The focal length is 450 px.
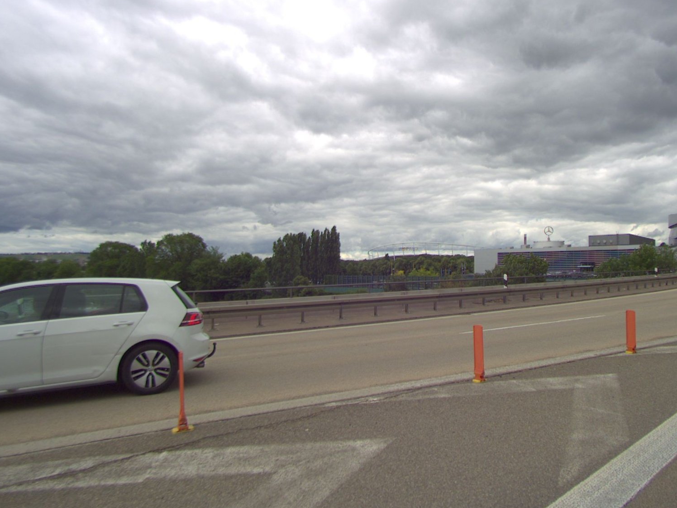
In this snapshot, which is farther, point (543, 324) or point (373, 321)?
point (373, 321)

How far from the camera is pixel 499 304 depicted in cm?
1732

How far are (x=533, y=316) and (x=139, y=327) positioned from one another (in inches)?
448

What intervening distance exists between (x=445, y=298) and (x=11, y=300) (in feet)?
43.6

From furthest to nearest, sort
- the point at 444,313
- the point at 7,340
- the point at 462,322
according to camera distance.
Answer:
the point at 444,313 → the point at 462,322 → the point at 7,340

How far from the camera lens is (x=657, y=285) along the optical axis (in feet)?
87.8

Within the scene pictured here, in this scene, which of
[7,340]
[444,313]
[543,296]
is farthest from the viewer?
[543,296]

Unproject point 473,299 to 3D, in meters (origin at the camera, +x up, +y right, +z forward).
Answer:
(-1.82, 5.71, 18.68)

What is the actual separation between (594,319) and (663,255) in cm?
5577

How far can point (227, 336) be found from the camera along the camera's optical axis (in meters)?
11.8

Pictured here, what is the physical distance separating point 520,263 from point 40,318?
76.0m

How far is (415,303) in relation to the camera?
17137mm

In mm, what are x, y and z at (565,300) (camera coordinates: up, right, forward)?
(-1975, 10049, 19235)

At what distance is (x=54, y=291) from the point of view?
558 centimetres

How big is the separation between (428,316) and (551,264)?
67624 mm

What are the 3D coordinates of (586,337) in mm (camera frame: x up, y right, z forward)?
(-1601, 4928, 8606)

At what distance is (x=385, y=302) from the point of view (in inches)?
585

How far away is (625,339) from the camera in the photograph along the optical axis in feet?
26.9

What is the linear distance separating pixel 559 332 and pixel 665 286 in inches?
884

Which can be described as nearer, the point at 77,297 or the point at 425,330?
the point at 77,297

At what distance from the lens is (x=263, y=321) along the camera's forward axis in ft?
45.9

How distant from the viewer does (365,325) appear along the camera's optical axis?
12969mm

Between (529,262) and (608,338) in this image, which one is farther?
(529,262)
